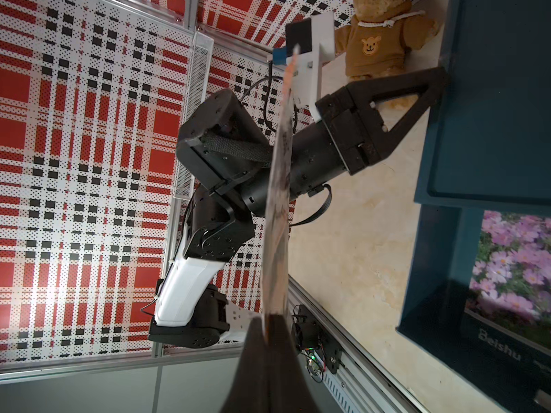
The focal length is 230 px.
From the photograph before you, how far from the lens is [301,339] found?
633 millimetres

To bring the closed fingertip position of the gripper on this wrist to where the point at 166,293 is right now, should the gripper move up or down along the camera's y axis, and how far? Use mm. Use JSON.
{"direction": "down", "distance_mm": 72}

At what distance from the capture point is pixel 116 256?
726mm

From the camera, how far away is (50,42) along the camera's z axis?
1.942 ft

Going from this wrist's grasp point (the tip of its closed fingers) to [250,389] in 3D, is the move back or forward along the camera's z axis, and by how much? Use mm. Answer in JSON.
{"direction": "back", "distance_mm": 35}

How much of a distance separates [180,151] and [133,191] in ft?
2.102

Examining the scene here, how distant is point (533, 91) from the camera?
0.155 m

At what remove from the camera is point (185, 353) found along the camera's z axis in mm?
849

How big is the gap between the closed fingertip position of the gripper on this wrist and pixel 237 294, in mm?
869

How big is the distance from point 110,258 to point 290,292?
0.605 m

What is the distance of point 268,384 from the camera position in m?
0.065

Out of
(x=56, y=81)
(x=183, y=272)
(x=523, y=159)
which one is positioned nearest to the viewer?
(x=523, y=159)

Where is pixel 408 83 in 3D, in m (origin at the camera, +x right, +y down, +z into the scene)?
(0.112, -0.098, 0.202)

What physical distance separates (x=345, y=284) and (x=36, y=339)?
919 mm

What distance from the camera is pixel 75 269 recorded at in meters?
0.685

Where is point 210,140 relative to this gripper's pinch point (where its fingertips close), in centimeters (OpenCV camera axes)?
(-5.0, -10.1, 9.4)

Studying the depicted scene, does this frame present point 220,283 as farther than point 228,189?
Yes

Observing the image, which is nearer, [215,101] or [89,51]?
[215,101]

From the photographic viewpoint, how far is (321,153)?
0.729ft

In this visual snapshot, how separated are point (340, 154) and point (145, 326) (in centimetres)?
89.8

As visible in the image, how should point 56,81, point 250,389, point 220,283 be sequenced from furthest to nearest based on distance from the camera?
point 220,283 > point 56,81 > point 250,389

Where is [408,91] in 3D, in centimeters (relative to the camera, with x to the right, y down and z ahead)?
(11.5, -9.4, 20.7)

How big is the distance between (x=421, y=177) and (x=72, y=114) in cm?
86.0

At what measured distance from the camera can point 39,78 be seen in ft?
1.944

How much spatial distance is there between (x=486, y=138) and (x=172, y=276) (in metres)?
0.358

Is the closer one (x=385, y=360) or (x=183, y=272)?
(x=183, y=272)

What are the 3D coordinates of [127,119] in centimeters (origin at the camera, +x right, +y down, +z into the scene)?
(-46.1, -25.3, 69.2)
